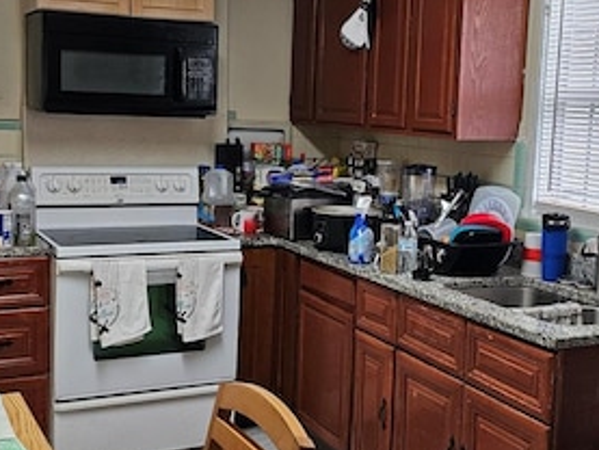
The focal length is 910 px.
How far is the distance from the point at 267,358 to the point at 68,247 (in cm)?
103

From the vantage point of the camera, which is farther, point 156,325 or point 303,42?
point 303,42

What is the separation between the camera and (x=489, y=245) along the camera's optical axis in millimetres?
3150

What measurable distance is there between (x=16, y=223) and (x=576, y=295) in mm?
2229

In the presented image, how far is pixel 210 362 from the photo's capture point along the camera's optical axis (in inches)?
150

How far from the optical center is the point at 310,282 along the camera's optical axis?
3768mm

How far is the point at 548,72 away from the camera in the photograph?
11.0 feet

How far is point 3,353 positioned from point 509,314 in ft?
6.57

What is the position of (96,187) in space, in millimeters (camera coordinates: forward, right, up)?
(4145, -912, 172)

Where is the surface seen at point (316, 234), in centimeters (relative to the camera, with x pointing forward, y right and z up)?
(384, 8, -4)

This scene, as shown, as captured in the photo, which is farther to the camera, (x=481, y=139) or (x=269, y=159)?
(x=269, y=159)

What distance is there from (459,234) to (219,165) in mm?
1601

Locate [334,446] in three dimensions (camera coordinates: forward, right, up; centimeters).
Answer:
(359, 14, -87)

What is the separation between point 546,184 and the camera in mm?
3385

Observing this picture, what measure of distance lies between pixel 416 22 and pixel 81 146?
1.63 meters

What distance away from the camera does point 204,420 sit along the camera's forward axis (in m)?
3.84

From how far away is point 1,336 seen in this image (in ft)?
11.7

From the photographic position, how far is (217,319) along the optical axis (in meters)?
3.76

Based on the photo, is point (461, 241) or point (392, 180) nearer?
point (461, 241)

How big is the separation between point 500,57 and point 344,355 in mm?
1280

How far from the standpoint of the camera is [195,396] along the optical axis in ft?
12.5
